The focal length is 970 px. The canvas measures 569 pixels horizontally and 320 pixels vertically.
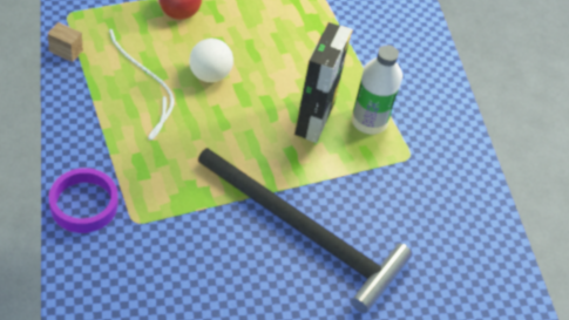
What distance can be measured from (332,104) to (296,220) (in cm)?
22.4

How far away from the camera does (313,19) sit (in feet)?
5.266

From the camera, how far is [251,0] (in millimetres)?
1616

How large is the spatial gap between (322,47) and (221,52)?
0.185 m

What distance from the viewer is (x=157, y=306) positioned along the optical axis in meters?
1.252

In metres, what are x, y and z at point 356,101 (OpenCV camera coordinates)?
(0.107, -0.088, 1.447)

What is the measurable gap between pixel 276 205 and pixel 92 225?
0.251 metres

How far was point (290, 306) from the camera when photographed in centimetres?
127.5

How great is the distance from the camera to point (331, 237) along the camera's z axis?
4.314ft

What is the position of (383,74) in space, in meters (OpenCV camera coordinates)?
(0.140, -0.122, 1.376)

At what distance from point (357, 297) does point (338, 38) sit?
35.9 cm

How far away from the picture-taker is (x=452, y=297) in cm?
131.2

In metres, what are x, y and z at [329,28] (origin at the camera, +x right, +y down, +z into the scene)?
(0.063, -0.186, 1.362)

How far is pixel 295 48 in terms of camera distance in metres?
1.559

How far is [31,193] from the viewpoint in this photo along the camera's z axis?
7.254 feet

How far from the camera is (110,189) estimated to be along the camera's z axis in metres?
1.325
